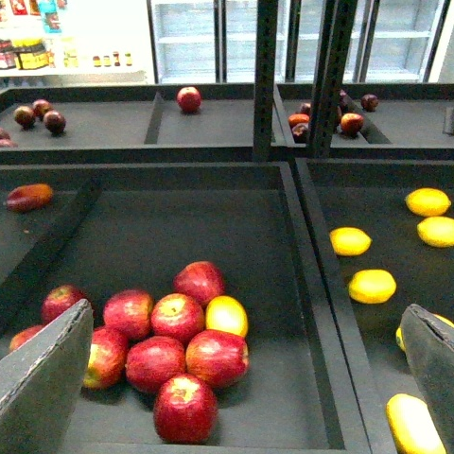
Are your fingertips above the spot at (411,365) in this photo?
yes

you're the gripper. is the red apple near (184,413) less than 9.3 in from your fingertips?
no

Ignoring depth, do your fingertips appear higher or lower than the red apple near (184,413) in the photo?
higher

